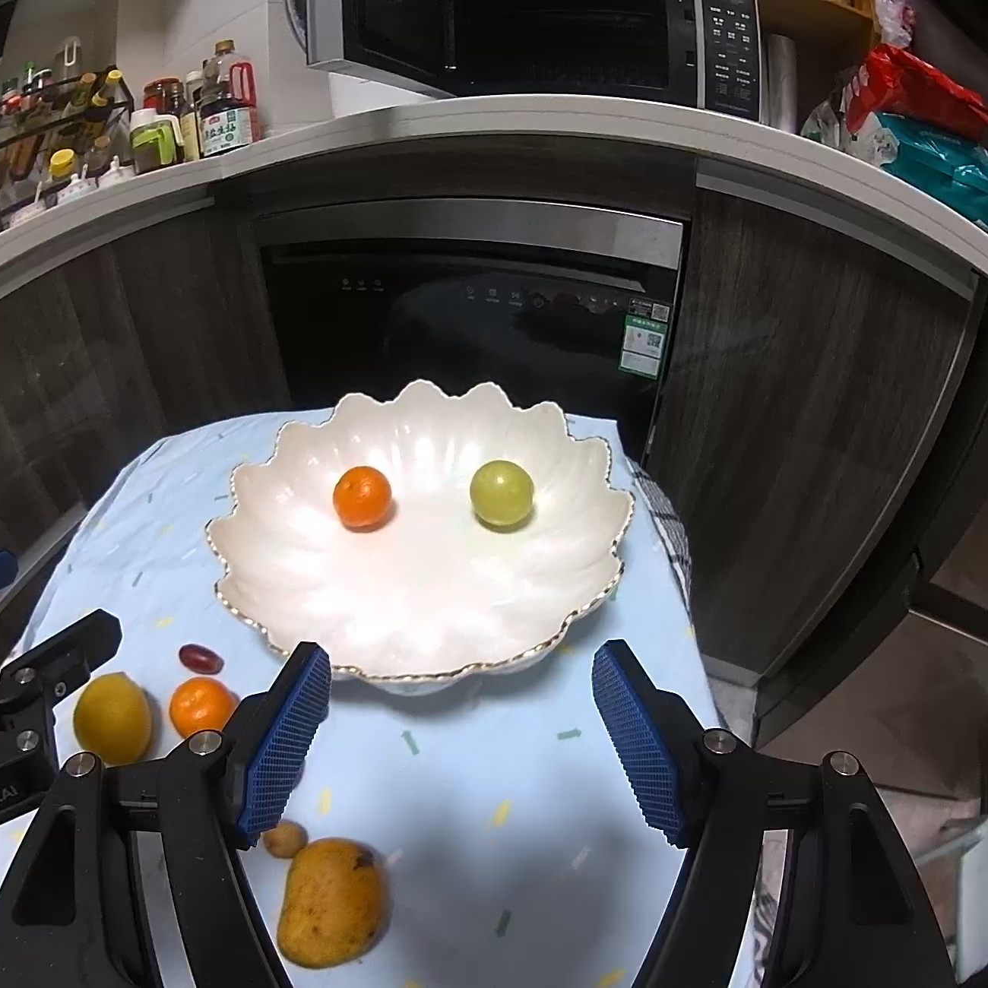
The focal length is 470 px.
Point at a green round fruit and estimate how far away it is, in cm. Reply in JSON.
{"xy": [501, 489], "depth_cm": 33.3}
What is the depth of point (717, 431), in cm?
45.8
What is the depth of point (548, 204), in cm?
38.2
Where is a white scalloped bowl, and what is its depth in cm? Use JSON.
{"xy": [422, 602], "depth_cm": 31.4}
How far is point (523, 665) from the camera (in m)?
0.218
